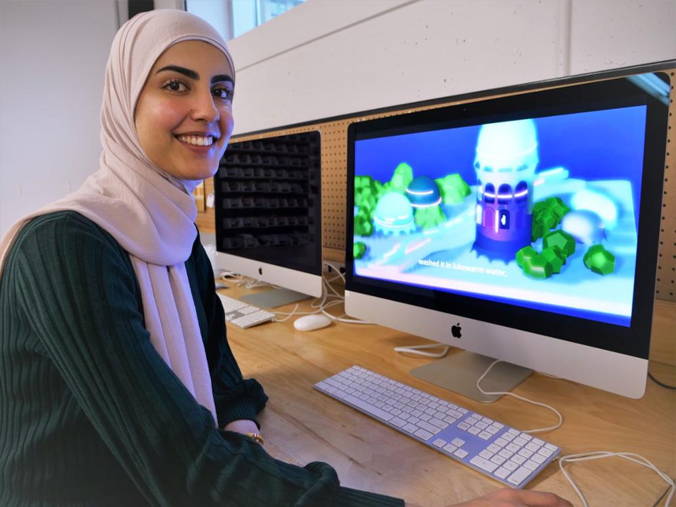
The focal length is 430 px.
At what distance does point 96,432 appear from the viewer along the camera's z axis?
0.54 metres

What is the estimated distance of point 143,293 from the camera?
61 cm

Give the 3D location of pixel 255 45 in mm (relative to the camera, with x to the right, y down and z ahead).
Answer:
(-387, -973, 2000)

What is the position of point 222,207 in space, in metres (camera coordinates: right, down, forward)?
(-0.43, -0.17, 1.61)

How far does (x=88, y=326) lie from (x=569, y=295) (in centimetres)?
69

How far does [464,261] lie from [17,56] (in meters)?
3.56

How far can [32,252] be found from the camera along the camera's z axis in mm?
486

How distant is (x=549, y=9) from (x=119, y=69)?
99 cm

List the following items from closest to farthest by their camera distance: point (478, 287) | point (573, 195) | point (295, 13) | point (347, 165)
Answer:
point (573, 195) < point (478, 287) < point (347, 165) < point (295, 13)

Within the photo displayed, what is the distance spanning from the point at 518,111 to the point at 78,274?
0.71 m

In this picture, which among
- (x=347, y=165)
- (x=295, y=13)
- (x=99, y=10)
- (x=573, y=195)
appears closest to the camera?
(x=573, y=195)

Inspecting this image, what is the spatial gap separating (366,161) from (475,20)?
0.56m

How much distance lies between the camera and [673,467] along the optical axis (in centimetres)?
59

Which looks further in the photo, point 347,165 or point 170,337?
point 347,165

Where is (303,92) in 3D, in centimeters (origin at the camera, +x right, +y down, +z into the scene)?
(-14, -67, 177)

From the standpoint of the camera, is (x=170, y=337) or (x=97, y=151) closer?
(x=170, y=337)

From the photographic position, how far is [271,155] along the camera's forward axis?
1.36 m

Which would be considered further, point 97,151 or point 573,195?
point 97,151

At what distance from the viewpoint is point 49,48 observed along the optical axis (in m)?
3.04

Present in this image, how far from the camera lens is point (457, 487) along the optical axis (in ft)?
1.88

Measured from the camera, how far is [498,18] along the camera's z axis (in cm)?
115

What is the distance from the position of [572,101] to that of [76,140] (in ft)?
11.3

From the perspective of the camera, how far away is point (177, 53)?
70 cm
